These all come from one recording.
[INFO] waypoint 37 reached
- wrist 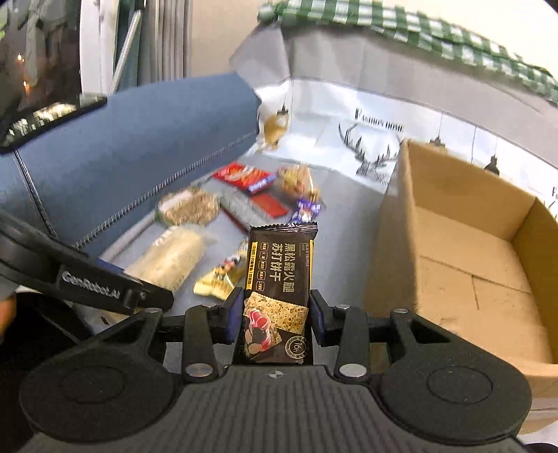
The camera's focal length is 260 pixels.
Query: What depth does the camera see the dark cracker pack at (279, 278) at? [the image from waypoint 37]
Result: Close to 13.9 centimeters.
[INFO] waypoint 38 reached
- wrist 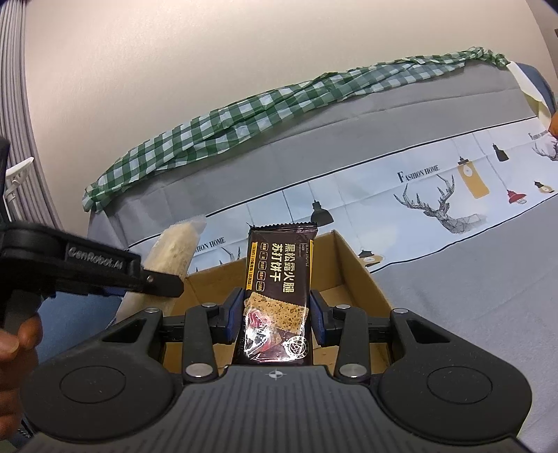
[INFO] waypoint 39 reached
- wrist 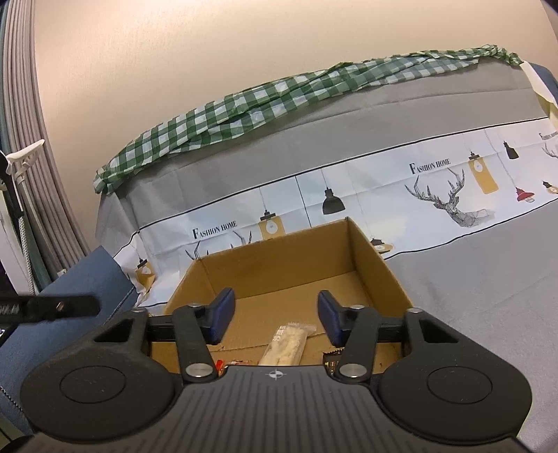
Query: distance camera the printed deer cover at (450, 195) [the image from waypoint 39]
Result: It's 56.3 centimeters away.
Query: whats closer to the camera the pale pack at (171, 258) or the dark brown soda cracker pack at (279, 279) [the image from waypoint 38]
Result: The closer one is the dark brown soda cracker pack.
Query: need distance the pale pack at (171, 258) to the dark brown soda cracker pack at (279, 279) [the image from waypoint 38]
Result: Approximately 11.6 centimeters.
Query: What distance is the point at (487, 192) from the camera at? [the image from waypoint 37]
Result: It's 31.7 centimeters away.
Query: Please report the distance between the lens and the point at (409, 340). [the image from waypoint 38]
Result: Maybe 6.6 centimeters.
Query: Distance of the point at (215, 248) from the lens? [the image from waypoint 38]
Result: That's 68.9 centimeters.
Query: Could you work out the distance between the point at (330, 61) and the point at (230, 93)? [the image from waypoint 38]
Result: About 35.1 centimeters.
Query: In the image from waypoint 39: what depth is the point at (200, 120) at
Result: Close to 66.5 centimeters.
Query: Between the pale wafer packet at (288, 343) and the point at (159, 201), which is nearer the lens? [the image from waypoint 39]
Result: the pale wafer packet at (288, 343)
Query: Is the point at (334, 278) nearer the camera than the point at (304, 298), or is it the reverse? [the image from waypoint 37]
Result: Pretty sure it's the point at (304, 298).
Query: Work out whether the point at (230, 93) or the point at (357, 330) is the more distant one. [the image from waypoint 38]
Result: the point at (230, 93)
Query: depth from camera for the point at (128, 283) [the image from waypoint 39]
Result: I'd say 65.1 centimeters.
